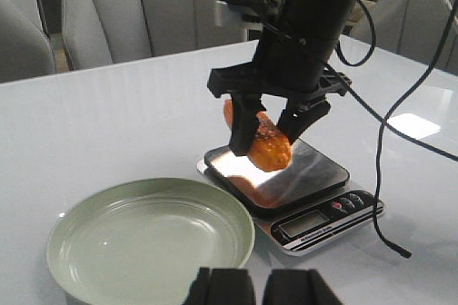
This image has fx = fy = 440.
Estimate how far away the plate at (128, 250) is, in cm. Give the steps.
Physical size: about 19.2 cm
Edges: (50, 271), (251, 220)
Size in the image = sqrt((251 - 50)^2 + (271 - 220)^2) = 207 px
Depth = focal length * physical size / size in the image = 440 * 19.2 / 207 = 40.8 cm
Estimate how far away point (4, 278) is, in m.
0.42
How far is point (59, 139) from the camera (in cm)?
64.4
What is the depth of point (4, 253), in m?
0.45
